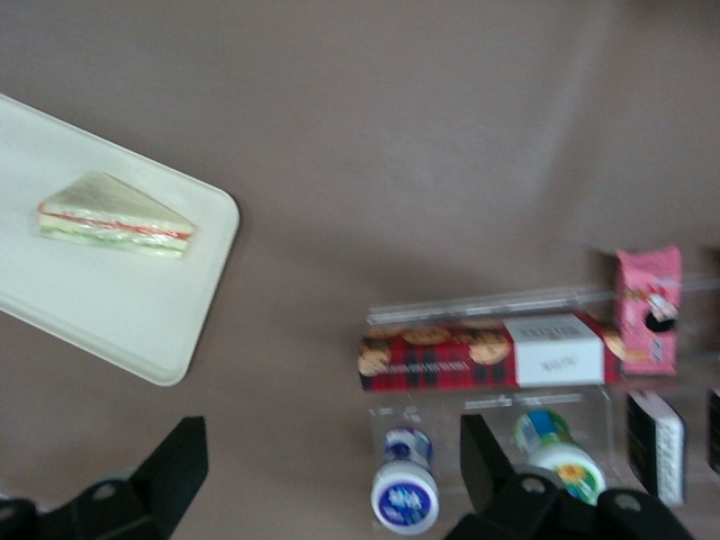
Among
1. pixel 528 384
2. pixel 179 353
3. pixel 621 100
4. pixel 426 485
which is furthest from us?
pixel 179 353

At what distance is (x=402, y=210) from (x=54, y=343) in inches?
19.60

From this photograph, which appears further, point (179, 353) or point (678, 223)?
point (179, 353)

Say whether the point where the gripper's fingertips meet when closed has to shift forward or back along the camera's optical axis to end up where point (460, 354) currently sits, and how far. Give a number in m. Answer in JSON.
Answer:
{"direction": "forward", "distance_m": 0.241}

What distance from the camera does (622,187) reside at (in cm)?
46.0

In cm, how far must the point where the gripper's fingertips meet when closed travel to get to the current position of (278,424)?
43.3

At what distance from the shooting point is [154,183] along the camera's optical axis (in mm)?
527

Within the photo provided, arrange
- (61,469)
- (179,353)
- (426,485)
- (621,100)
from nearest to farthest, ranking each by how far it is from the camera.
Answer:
(426,485) < (621,100) < (179,353) < (61,469)

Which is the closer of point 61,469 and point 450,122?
point 450,122

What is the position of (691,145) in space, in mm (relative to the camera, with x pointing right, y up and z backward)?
(339, 130, -446)

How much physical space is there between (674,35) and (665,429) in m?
0.383

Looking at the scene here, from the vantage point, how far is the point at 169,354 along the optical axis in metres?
0.556

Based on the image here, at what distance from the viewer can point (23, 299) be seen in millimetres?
575

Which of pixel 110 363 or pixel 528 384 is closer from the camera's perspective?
pixel 528 384

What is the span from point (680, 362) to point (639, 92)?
296 millimetres

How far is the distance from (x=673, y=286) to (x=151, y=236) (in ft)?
1.892

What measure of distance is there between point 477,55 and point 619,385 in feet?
1.236

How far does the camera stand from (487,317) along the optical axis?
485 mm

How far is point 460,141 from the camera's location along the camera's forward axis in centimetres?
47.6

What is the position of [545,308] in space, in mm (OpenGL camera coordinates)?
(201, -43, -483)

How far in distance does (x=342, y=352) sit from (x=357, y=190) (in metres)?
0.194

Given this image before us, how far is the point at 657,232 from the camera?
462 millimetres

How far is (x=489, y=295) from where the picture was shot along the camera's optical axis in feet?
1.621

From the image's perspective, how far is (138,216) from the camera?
535 millimetres

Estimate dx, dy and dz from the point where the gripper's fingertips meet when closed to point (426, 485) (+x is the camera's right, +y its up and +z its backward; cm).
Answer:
(6.1, -12.5, -20.3)

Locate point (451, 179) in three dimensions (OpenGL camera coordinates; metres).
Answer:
(0.097, 0.102, -0.483)

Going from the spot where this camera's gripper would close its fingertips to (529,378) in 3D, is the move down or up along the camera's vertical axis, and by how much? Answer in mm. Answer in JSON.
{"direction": "down", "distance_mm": 45}
